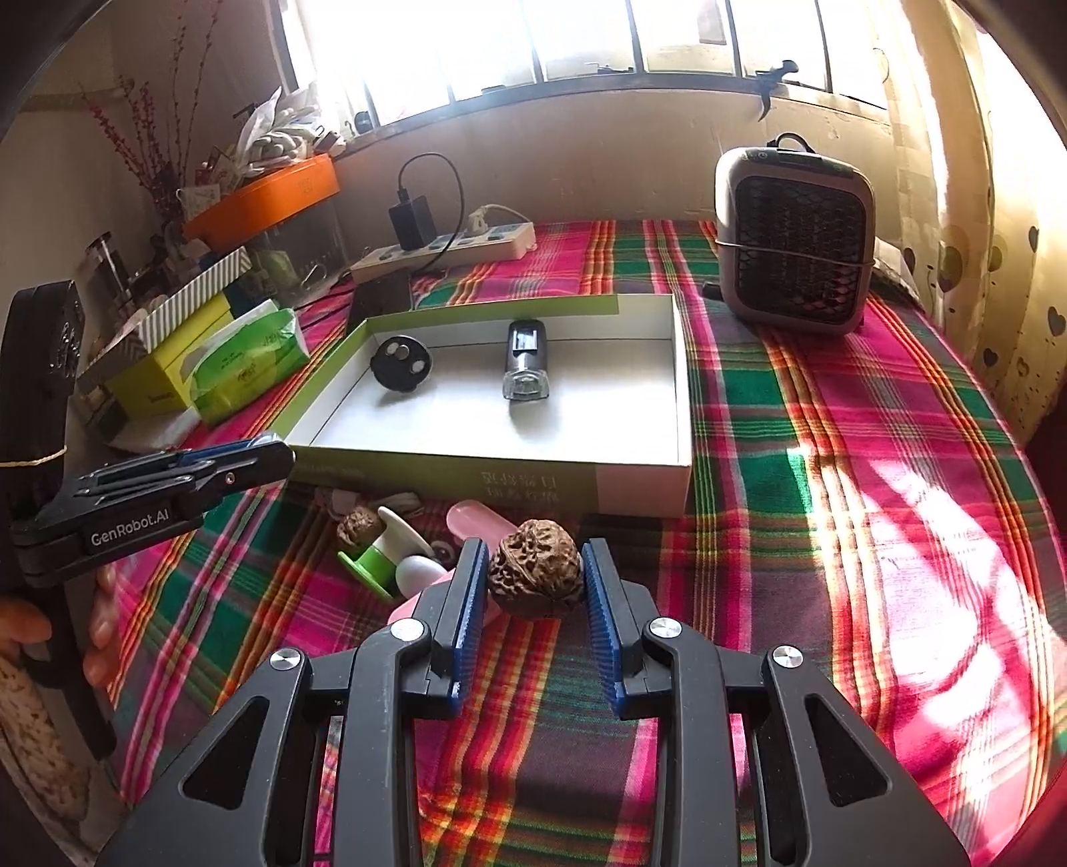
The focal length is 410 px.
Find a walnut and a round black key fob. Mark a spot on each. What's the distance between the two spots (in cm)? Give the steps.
Walnut: at (535, 570), depth ≈ 10.6 cm
Round black key fob: at (401, 362), depth ≈ 27.4 cm
Gap across the image ≈ 13.0 cm
Depth gap = 27.4 − 10.6 = 16.8 cm
Distance = √(gap across the image² + depth gap²) = √(13.0² + 16.8²) = 21.2 cm
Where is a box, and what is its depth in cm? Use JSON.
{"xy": [609, 443], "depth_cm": 21.1}
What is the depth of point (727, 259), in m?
0.243
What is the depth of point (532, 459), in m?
0.165
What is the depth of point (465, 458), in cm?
17.4
